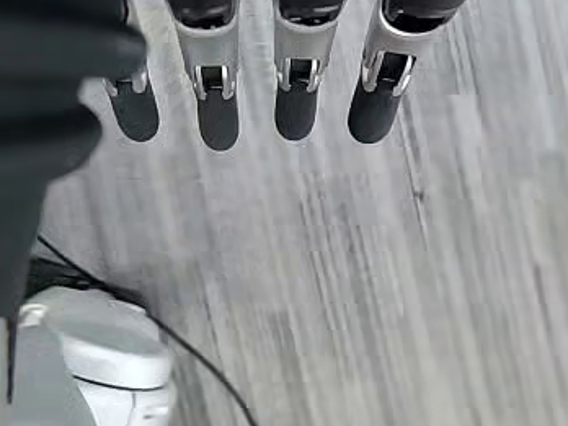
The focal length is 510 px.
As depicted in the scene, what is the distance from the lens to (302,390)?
0.639 m

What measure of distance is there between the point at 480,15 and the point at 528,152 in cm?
19.5

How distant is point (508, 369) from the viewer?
71.4 cm

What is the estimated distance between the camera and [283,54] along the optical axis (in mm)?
170

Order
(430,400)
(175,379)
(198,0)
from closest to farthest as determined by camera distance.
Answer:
(198,0), (175,379), (430,400)

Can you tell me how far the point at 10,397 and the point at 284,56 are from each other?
0.130 metres

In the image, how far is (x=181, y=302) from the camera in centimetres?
61.1

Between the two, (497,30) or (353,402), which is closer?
(353,402)

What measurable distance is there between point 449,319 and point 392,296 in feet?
0.269

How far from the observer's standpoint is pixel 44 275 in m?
0.567

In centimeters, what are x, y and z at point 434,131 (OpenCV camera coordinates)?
(19.3, -10.5, 72.6)

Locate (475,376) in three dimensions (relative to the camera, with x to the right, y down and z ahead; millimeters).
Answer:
(245, 214, 701)

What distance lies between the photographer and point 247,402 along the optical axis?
2.027 feet

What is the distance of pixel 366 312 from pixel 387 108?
1.737 ft

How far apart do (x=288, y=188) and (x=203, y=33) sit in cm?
52.6

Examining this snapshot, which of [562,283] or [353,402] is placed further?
[562,283]

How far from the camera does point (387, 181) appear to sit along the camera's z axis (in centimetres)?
70.2

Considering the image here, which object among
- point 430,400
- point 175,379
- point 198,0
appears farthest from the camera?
point 430,400

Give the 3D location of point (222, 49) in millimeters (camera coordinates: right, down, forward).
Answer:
(-18, -47, 150)

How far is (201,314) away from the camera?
24.27 inches

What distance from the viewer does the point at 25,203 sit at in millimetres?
59

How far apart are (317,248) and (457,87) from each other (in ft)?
0.948
